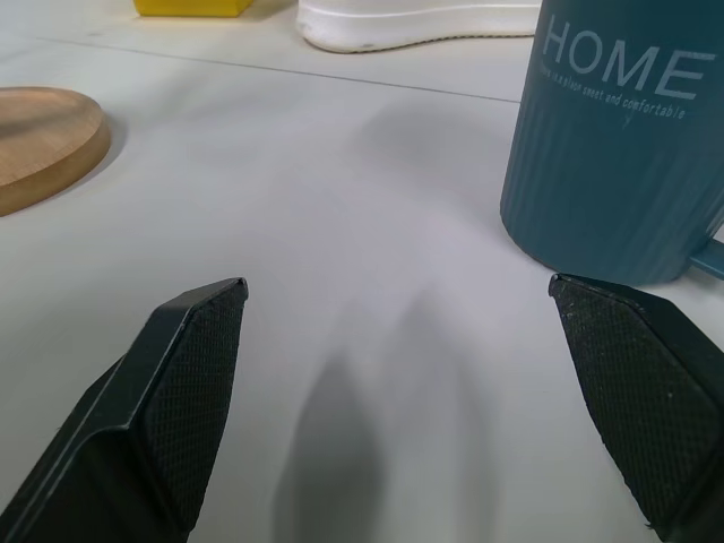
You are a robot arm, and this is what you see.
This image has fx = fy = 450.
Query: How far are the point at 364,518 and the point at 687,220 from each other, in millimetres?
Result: 119 millimeters
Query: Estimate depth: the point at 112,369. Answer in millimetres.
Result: 66 millimeters
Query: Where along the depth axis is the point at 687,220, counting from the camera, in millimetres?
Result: 125 millimeters
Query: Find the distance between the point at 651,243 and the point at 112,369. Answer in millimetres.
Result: 143 millimeters
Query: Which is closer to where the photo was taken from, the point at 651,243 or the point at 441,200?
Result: The point at 651,243
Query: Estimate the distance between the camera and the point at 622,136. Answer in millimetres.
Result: 114 millimeters
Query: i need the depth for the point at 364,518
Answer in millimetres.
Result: 106 millimeters
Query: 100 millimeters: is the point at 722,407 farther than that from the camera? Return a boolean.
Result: False
